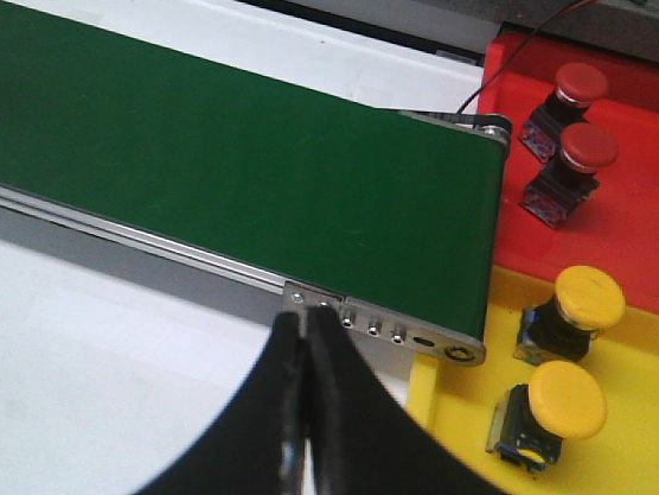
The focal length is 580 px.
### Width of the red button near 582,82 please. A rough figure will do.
About 36 mm

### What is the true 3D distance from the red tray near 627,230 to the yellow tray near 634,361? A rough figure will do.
About 107 mm

